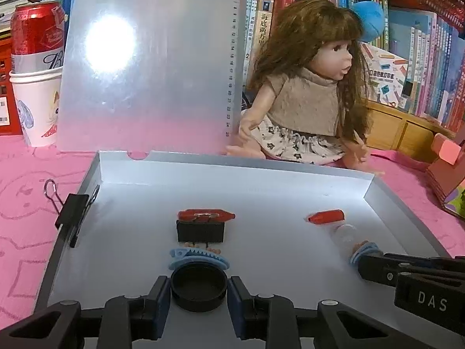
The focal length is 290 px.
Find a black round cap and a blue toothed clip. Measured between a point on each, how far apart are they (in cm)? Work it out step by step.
Black round cap: at (198, 286), depth ≈ 17.0 cm
Blue toothed clip: at (198, 258), depth ≈ 18.5 cm
Offset across the image ≈ 1.4 cm
Depth offset = 18.5 - 17.0 = 1.5 cm
Total distance = √(offset across the image² + depth offset²) = √(1.4² + 1.5²) = 2.1 cm
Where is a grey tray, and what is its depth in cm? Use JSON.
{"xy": [281, 170], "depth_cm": 27.8}
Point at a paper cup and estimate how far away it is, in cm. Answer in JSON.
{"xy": [39, 76], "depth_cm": 27.0}
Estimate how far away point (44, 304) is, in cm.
12.4
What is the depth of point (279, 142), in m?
0.376
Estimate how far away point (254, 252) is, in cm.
21.3
